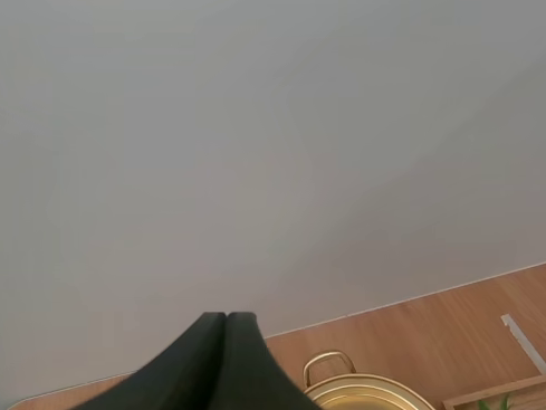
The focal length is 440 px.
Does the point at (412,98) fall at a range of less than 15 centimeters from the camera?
no
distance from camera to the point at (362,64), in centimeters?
about 34.3 centimeters
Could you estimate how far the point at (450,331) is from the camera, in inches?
about 21.0 inches
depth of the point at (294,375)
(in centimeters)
about 52.0 centimeters
